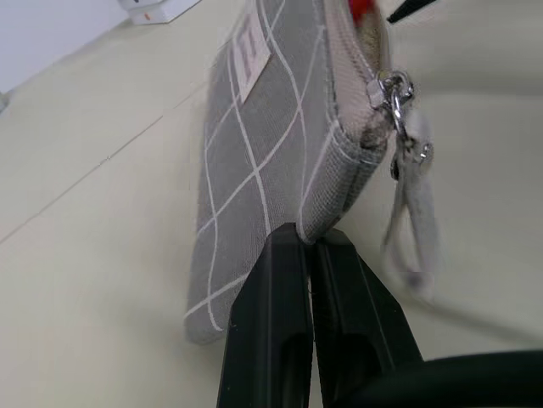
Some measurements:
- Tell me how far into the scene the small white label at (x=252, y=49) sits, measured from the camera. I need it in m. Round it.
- Close to 0.16 meters.
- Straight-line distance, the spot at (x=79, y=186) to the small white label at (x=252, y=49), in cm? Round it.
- That's roughly 18 centimeters.
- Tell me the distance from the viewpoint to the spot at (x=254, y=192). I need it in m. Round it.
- 0.13 meters from the camera.
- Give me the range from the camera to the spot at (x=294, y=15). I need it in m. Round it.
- Depth: 0.12 meters.
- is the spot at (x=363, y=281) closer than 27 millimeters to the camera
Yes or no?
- no
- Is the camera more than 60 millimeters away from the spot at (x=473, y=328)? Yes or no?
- yes
